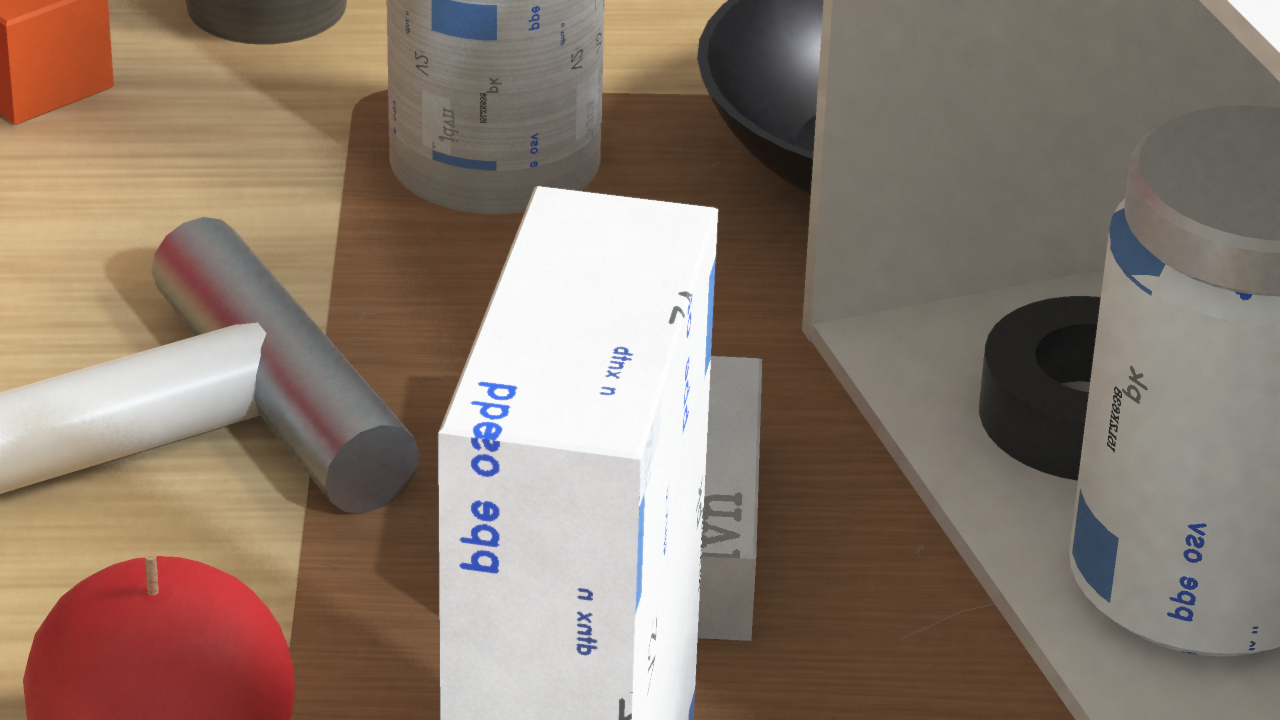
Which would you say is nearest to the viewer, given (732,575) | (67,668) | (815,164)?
(67,668)

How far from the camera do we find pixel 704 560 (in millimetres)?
850

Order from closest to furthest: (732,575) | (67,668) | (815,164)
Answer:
1. (67,668)
2. (732,575)
3. (815,164)

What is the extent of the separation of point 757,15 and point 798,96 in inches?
1.08

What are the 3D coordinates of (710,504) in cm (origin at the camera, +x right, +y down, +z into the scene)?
(1.7, 3.6, 86.5)

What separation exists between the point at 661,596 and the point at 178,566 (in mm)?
149

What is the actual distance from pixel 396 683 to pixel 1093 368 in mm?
185

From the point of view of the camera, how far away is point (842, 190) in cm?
94.6

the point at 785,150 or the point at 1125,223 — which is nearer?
the point at 1125,223

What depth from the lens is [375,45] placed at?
3.608 ft

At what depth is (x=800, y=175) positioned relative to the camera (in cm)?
99.5

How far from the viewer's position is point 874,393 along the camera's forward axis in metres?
0.943

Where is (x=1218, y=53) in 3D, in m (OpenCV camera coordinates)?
(0.160, -0.085, 0.965)

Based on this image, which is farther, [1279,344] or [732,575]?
[732,575]

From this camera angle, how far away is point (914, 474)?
916mm

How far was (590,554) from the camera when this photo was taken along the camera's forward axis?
2.136 ft

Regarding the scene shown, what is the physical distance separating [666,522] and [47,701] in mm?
172

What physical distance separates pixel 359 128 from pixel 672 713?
361mm

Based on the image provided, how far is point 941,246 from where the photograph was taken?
97.0cm

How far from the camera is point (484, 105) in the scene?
1000 mm

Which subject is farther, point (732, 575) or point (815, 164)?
point (815, 164)

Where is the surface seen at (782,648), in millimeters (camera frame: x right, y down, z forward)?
(35, 71, 863)

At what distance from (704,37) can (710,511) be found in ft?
0.719
